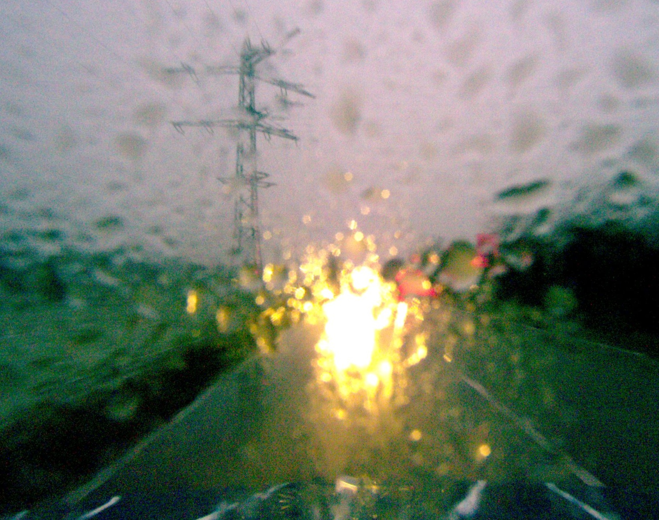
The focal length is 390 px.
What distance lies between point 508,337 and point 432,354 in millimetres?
3568

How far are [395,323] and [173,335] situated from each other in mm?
22479

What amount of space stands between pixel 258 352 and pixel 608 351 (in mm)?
8238

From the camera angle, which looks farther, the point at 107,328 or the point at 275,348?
the point at 107,328

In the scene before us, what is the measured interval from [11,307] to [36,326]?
36758 mm

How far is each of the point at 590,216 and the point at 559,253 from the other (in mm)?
2216

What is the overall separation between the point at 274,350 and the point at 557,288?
47.9ft

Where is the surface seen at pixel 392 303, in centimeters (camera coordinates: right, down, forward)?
(488, 338, 2940)

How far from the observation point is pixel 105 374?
17.7 metres

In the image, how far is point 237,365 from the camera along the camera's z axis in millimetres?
8360

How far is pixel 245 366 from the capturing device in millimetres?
8207

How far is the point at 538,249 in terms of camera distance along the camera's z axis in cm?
2220

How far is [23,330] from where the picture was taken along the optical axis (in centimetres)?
3707

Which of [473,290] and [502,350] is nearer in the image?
[502,350]

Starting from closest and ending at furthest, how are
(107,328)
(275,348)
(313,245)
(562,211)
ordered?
(313,245), (275,348), (562,211), (107,328)

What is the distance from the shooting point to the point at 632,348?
28.1ft

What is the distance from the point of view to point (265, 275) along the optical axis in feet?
150

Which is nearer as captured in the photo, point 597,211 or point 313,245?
point 313,245

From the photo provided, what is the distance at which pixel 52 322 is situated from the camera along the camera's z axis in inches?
1760

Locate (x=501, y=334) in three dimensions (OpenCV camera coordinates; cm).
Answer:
(527, 230, 1153)

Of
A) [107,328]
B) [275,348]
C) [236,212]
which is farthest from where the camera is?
[236,212]

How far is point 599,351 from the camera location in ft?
27.8

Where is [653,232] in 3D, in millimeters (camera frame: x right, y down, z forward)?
(12972, -1089, 15002)
